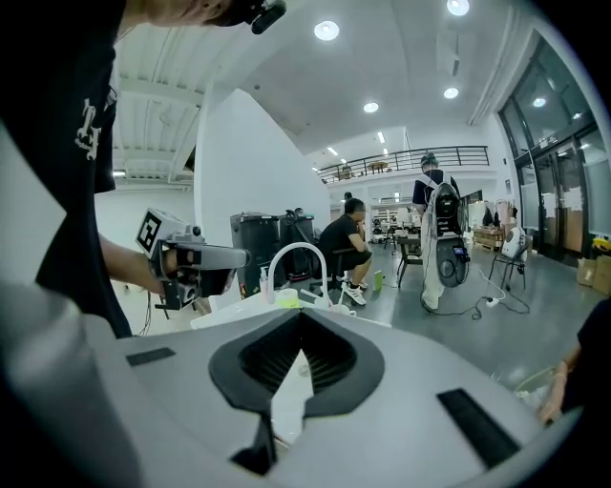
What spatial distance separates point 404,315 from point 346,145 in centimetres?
743.1

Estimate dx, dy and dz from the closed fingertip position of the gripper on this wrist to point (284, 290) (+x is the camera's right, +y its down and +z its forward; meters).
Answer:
(-0.094, 0.181, 0.546)

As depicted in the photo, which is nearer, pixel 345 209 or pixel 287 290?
pixel 287 290

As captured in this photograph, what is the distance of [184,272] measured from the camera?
190 millimetres

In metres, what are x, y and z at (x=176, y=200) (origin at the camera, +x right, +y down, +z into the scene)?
(-3.787, -1.176, 3.300)

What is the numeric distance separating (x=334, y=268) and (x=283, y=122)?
6621 millimetres

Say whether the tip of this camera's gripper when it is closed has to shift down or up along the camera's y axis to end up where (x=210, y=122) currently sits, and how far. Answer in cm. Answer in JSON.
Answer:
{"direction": "up", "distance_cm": 105.8}

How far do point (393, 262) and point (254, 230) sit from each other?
8.994ft

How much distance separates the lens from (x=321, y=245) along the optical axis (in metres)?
1.545

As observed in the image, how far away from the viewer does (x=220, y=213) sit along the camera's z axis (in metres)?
1.044

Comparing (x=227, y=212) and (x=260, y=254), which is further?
(x=260, y=254)

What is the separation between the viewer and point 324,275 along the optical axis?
0.511 metres

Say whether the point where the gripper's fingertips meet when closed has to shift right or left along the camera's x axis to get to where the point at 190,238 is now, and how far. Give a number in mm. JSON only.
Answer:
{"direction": "left", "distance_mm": 186}

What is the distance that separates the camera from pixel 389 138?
211.75 inches

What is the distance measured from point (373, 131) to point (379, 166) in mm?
1641

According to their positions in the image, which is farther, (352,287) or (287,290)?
(352,287)

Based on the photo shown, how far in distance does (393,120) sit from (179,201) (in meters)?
8.150

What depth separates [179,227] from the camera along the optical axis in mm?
198

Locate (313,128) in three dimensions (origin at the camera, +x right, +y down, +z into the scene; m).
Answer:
(0.374, -5.180, 5.627)

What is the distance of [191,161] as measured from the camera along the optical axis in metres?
2.291

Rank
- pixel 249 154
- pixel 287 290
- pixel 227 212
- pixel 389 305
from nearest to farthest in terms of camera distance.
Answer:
pixel 287 290
pixel 227 212
pixel 389 305
pixel 249 154

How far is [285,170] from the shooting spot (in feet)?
9.527

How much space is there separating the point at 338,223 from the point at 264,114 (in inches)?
111.40

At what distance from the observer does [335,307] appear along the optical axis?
1.719ft

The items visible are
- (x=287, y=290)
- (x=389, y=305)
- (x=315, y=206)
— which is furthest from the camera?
(x=315, y=206)

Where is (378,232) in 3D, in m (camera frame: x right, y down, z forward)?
(2.846, -0.335, 5.256)

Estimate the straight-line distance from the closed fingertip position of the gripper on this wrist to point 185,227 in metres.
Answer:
0.239
